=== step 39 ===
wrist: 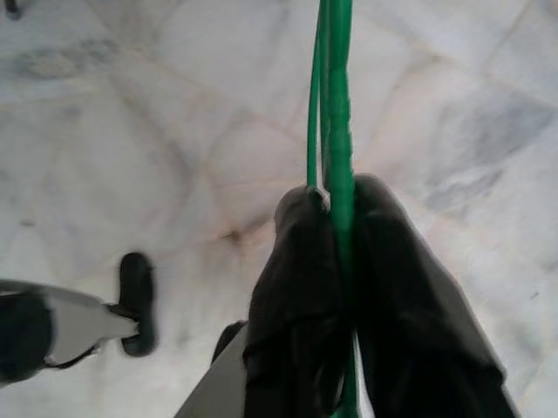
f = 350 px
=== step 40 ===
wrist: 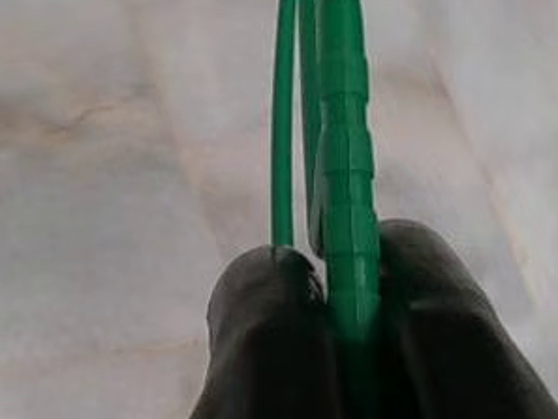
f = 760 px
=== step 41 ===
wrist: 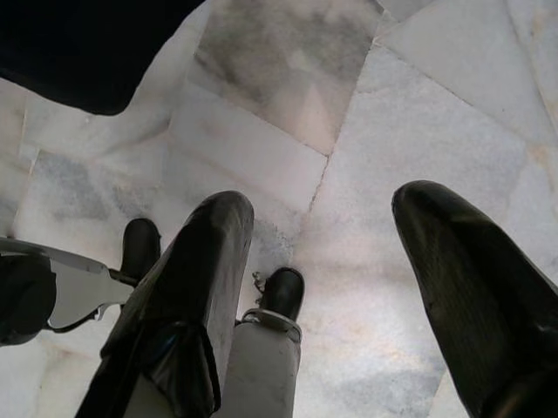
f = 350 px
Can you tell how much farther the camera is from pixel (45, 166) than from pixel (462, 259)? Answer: 61.5 cm
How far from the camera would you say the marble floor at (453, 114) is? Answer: 63.5 cm
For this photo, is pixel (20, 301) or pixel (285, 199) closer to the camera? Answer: pixel (20, 301)
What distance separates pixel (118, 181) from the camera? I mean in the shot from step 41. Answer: 67.1 cm
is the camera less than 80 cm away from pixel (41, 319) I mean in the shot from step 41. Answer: yes
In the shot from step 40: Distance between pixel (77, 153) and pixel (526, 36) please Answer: 42.0 cm
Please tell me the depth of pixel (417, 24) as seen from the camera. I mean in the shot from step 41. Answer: 63.9 cm
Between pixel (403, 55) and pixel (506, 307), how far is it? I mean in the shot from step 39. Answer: 47.1 cm
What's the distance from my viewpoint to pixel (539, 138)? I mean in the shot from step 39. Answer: 60.0 cm
